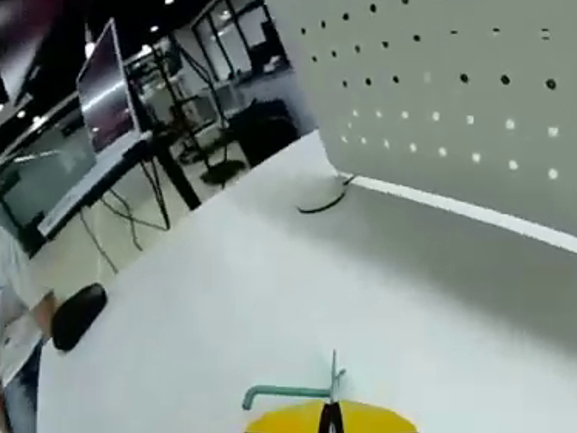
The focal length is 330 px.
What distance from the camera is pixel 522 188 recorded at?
0.156 meters

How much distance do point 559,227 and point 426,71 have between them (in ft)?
0.404

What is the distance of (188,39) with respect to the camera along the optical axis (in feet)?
17.900

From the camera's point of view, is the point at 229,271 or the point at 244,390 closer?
the point at 244,390

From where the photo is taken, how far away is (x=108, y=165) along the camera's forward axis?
0.537m

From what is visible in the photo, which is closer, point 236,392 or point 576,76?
point 576,76

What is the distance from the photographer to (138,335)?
260 millimetres

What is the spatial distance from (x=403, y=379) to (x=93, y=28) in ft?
18.838

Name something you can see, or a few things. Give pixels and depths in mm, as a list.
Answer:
- white table [295,270]: 241 mm
- small teal hook [292,392]: 155 mm
- white pegboard [573,71]: 93 mm

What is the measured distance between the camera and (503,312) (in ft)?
0.445

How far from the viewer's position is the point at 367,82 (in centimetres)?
21.6

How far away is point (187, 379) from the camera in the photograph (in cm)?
19.2

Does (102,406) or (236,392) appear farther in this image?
(102,406)

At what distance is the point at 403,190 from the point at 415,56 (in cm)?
12.6

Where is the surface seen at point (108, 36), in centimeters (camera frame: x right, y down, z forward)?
(-35.0, -34.8, 48.2)

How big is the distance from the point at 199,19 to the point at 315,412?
670.6cm

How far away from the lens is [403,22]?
0.159 m

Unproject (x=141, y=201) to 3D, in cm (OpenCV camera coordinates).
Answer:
(-183.7, -22.4, 377.1)
